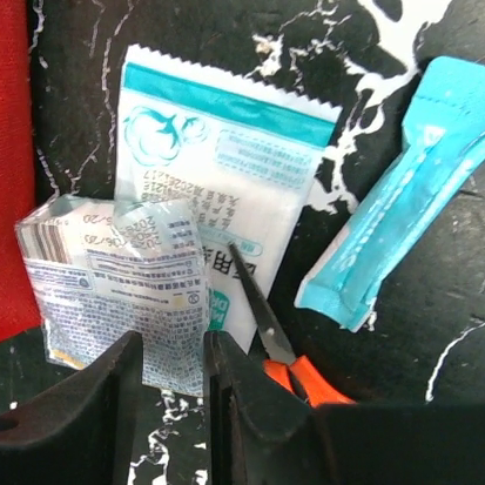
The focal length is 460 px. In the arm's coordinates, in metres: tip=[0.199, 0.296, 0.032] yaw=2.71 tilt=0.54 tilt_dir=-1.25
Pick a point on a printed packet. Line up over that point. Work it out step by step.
Printed packet: at (223, 141)
Going straight down, the gripper lands at: (171, 338)
Offset right in the image ≈ 0.010 m
Offset up in the image ≈ 0.060 m
Image right, in the arm's axes = (cos(yaw), sin(yaw)) = (cos(2.71), sin(2.71)) = (-0.908, 0.418)
Image up, in the arm's axes = (-sin(yaw), cos(yaw)) = (-0.418, -0.908)
Move = offset right × image right + offset up × image up = 0.010 × (-0.908, 0.418) + 0.060 × (-0.418, -0.908) = (-0.034, -0.050) m
Target = tip + move = (0.199, 0.296) + (-0.034, -0.050) = (0.165, 0.246) m
Length of the move = √((-0.034)² + (-0.050)²) = 0.060 m
Lined up already (within 0.02 m)? 0.060 ≥ 0.02, so no
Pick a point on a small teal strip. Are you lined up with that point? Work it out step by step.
Small teal strip: at (270, 118)
Going straight down, the gripper lands at: (171, 338)
Offset right in the image ≈ 0.022 m
Offset up in the image ≈ 0.066 m
Image right, in the arm's axes = (cos(yaw), sin(yaw)) = (cos(2.71), sin(2.71)) = (-0.908, 0.418)
Image up, in the arm's axes = (-sin(yaw), cos(yaw)) = (-0.418, -0.908)
Move = offset right × image right + offset up × image up = 0.022 × (-0.908, 0.418) + 0.066 × (-0.418, -0.908) = (-0.048, -0.051) m
Target = tip + move = (0.199, 0.296) + (-0.048, -0.051) = (0.151, 0.245) m
Length of the move = √((-0.048)² + (-0.051)²) = 0.070 m
Lined up (within 0.02 m)? 0.070 ≥ 0.02, so no
